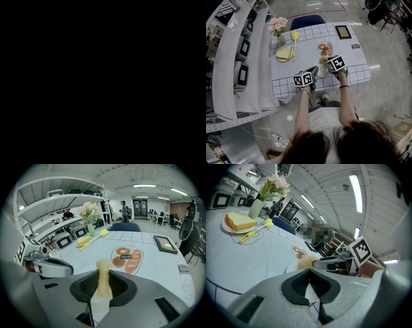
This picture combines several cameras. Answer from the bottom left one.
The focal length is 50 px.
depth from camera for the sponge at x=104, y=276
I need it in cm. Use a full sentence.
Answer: Seen from the camera, the sponge at x=104, y=276 lies at a depth of 9.6cm.
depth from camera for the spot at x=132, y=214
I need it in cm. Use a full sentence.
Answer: Seen from the camera, the spot at x=132, y=214 lies at a depth of 350.8cm.
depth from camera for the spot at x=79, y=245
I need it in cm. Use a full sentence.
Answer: Seen from the camera, the spot at x=79, y=245 lies at a depth of 32.6cm.
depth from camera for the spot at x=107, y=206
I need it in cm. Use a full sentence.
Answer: Seen from the camera, the spot at x=107, y=206 lies at a depth of 123.5cm.
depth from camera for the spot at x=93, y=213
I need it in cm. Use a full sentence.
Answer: Seen from the camera, the spot at x=93, y=213 lies at a depth of 32.8cm.
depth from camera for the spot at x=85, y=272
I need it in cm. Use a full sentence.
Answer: Seen from the camera, the spot at x=85, y=272 lies at a depth of 8.1cm.
